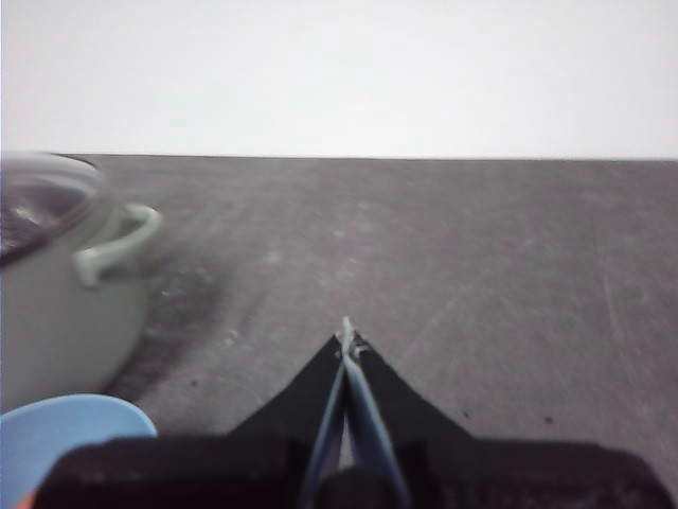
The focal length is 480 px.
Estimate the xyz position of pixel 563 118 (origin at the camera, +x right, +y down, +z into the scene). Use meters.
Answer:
(0.314, -0.197, 0.700)

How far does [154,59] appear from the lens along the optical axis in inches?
29.34

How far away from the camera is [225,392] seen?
34.6 centimetres

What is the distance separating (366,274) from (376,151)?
349 mm

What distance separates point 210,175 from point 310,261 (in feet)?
1.039

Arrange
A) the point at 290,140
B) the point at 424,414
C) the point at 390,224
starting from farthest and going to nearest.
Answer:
1. the point at 290,140
2. the point at 390,224
3. the point at 424,414

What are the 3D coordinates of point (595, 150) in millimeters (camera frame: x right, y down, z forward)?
(371, -154, 717)

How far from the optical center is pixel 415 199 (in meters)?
0.627

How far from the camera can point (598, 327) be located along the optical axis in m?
0.390

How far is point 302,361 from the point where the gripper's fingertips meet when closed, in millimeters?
256

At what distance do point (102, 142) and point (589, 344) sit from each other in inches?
31.92

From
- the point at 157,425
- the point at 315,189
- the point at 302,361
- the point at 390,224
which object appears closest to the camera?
the point at 157,425

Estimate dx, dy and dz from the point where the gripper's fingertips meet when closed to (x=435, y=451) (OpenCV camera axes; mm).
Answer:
(9, -6, -67)

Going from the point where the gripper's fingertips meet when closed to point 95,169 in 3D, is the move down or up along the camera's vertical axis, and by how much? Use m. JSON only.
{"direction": "up", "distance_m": 0.094}

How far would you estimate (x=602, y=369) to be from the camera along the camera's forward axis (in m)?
0.349

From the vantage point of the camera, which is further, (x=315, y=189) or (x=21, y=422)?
(x=315, y=189)

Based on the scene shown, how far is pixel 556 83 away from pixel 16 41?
83.3 cm

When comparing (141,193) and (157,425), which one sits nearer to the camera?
(157,425)

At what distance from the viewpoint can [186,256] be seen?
52.2 centimetres

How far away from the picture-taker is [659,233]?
518mm

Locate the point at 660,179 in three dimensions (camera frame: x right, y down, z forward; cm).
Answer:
(42.4, -9.9, 65.0)

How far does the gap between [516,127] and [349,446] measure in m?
0.582

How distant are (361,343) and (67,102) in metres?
0.868

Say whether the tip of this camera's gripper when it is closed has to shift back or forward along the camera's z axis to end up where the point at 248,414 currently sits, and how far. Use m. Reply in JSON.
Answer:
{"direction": "forward", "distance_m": 0.205}

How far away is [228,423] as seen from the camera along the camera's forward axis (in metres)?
0.321

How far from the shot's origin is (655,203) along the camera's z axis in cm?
58.5

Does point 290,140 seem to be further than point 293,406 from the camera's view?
Yes
